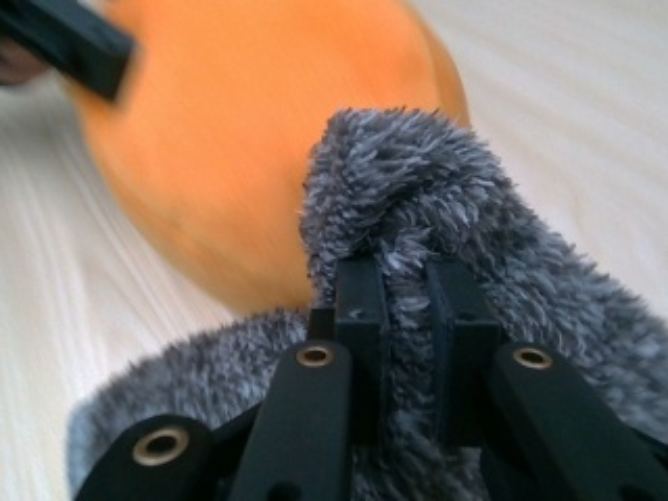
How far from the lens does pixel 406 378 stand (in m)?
0.082

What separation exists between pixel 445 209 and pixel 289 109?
0.058m

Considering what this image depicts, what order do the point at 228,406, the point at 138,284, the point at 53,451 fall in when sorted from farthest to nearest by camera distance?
1. the point at 138,284
2. the point at 53,451
3. the point at 228,406

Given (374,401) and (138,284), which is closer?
(374,401)

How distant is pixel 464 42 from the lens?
0.271 m

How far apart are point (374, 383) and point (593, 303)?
0.166 ft

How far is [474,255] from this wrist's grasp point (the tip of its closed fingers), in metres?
0.025

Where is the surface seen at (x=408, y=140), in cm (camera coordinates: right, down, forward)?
(1.5, -2.2, 9.0)

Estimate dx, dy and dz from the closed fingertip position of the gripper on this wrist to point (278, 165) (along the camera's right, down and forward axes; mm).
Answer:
(-28, -29, 10)

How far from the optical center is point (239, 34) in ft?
0.459

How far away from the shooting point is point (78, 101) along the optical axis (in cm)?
14.8

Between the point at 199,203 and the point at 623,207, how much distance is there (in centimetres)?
16.4

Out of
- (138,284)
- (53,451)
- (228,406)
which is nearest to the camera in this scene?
(228,406)

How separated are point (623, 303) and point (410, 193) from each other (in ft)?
0.160

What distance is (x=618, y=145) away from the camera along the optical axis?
0.202 metres

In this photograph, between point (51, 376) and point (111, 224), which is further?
point (111, 224)

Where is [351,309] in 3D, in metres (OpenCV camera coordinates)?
(0.003, 0.010, 0.076)

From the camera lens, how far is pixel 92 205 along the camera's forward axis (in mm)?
223

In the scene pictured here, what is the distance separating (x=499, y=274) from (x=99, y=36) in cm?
12.1

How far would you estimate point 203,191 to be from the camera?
129 millimetres

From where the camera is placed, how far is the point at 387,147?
9.0 centimetres

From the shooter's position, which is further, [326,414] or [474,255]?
[474,255]

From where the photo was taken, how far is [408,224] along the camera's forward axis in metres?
0.093

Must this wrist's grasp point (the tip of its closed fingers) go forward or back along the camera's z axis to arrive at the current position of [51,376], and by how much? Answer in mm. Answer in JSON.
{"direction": "forward", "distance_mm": 56}

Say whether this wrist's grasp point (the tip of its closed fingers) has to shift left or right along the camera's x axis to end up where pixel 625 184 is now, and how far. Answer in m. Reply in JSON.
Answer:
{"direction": "right", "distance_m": 0.111}

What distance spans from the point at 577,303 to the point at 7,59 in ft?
0.700

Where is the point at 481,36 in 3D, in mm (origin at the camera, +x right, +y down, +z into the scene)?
(90, -131, 273)
